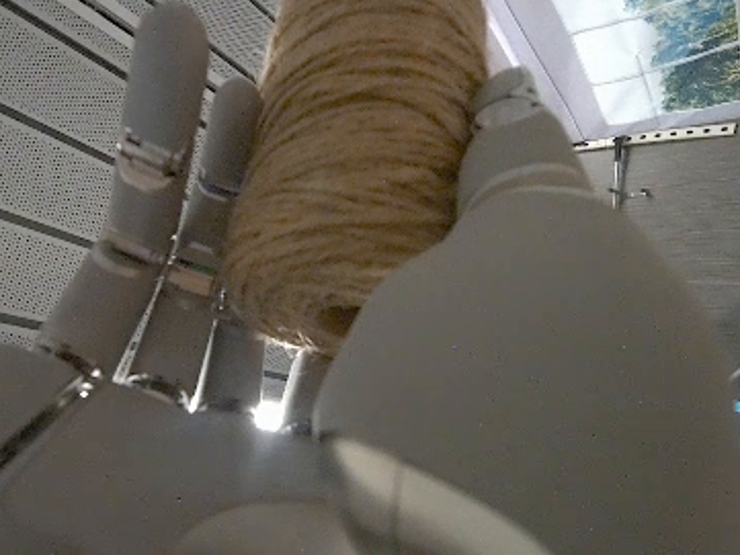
Q: distance camera pixel <87, 37>
I need it in centimeters. Round it. Digits only.
A: 67
Q: What distance separates pixel <78, 338> from the camera (centimeters)? Round it. Digits only.
A: 8
Q: Find the real distance, not the image one, between pixel <689, 183> and pixel <87, 37>. I need it in centimeters. Round it. Digits only.
A: 203
Q: Between pixel <599, 93> and pixel <23, 97>, what's the distance (centimeters)? Round it. Digits only.
A: 98
